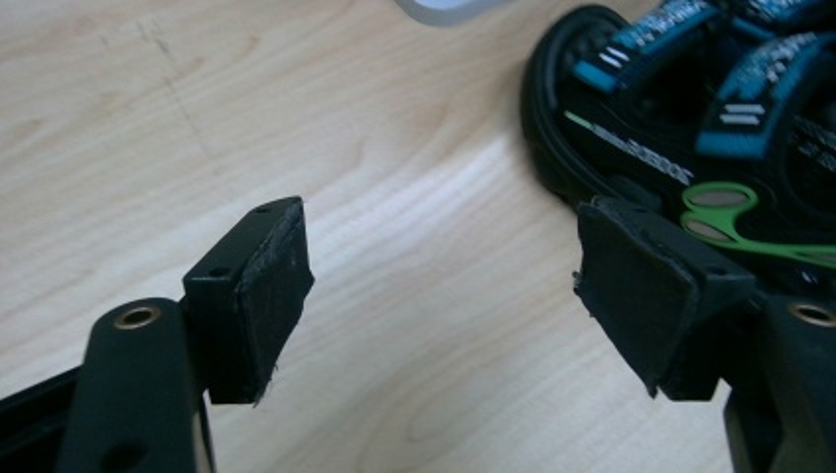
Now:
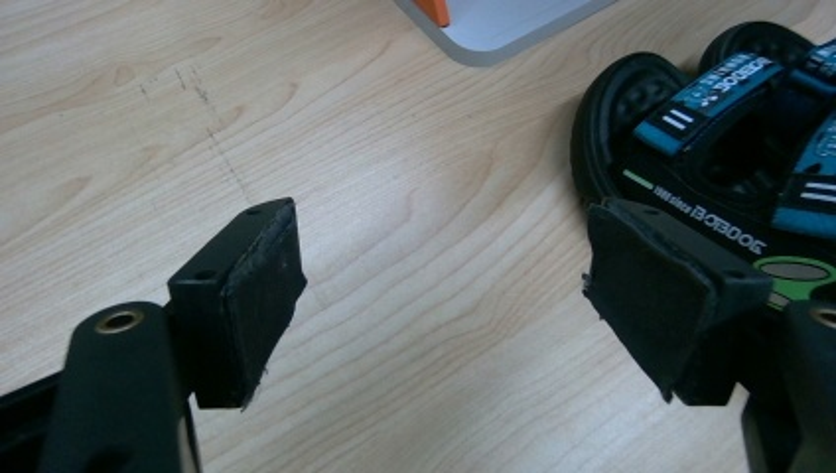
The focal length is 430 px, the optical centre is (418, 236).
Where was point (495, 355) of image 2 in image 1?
[435, 292]
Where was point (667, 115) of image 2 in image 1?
[603, 52]
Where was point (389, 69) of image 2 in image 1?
[349, 27]
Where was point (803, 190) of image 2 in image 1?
[723, 114]
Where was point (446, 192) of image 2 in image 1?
[397, 140]
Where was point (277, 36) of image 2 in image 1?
out of view
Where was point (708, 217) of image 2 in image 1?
[640, 151]
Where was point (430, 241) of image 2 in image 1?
[378, 185]
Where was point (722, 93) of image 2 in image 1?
[659, 33]
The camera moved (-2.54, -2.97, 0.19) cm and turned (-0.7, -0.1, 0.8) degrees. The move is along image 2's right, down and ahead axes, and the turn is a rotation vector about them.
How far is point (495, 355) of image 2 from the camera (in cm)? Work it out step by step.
Match in image 1: (435, 292)
Lens distortion: small
Without the rotation = (435, 292) rotated by (0.7, 0.1, -0.8) degrees = (436, 286)
Shift in y = 286 - 355 = -69 px
Pixels from centre = 286 - 236 = 50 px
Depth = (focal length * move down - pixels from centre * move ahead) / shift = (430 * (-2.97) - 50 * 0.19) / (-69) = (-1277.1 - 9.5) / (-69) = -1286.6 / (-69) = 18.6 cm
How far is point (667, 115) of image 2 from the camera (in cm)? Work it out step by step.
Match in image 1: (603, 52)
Lens distortion: small
Without the rotation = (603, 52) rotated by (0.7, 0.1, -0.8) degrees = (602, 43)
Shift in y = 43 - 115 = -72 px
Pixels from centre = 43 - 236 = -193 px
Depth = (focal length * move down - pixels from centre * move ahead) / shift = (430 * (-2.97) - (-193) * 0.19) / (-72) = (-1277.1 - (-36.67)) / (-72) = -1240.43 / (-72) = 17.2 cm
